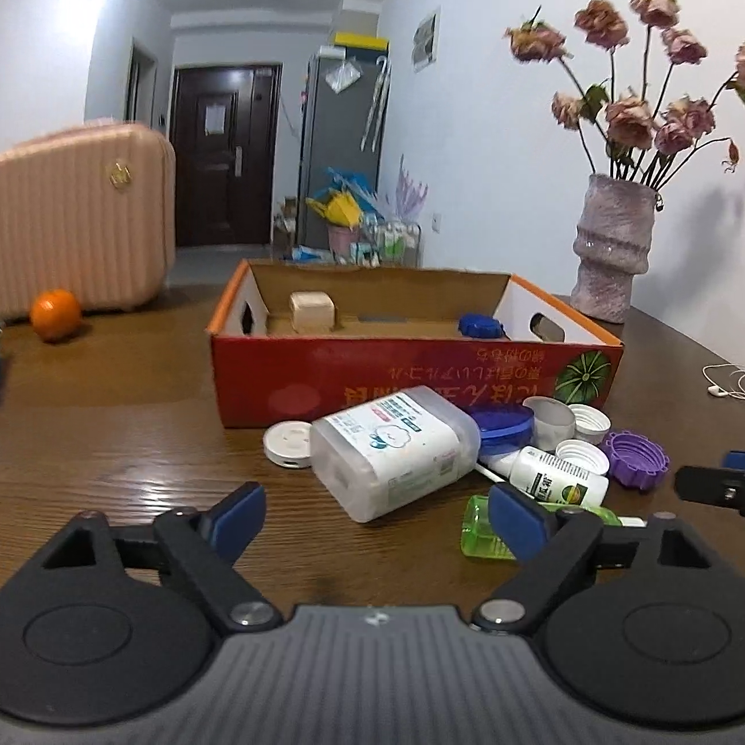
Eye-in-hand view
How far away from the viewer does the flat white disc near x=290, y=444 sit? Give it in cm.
26.9 centimeters
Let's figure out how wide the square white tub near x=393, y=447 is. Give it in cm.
6.4 centimeters
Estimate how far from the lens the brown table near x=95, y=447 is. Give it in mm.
252 millimeters
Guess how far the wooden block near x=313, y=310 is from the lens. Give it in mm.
447 millimeters
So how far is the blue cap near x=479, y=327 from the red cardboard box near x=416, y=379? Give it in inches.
8.5 inches
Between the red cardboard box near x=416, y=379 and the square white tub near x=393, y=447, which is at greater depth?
the red cardboard box
